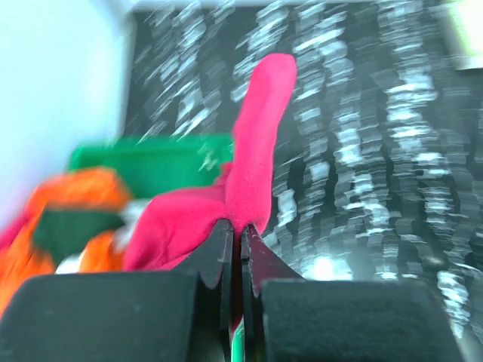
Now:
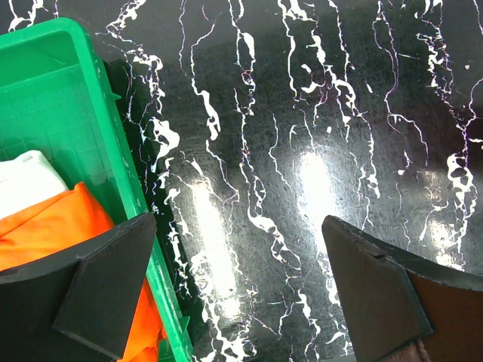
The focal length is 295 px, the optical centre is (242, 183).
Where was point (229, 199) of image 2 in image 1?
hidden
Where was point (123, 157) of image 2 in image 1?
hidden
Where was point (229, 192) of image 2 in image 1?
hidden
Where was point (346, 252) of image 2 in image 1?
on the gripper
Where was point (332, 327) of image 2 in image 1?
out of view
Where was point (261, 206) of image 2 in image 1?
hidden
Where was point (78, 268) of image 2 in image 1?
on the gripper
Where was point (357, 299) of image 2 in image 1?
on the gripper
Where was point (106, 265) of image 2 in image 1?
on the gripper
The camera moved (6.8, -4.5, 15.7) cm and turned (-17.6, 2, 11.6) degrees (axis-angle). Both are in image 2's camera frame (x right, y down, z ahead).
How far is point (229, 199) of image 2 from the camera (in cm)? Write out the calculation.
Match in image 1: hidden, so can't triangulate
Depth ≈ 32.1 cm
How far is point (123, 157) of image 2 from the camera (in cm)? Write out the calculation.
Match in image 1: hidden, so can't triangulate
Depth ≈ 26.1 cm
